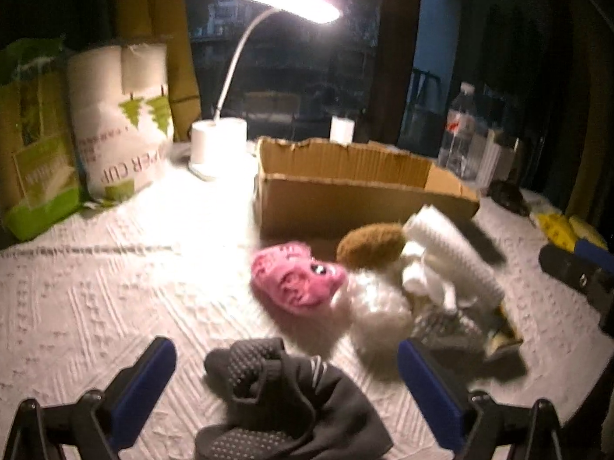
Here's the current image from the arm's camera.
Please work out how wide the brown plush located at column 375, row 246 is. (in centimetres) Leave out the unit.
3.4
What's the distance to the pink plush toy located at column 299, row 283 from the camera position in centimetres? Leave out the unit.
18.0
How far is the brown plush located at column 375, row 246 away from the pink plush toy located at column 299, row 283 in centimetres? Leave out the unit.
6.4
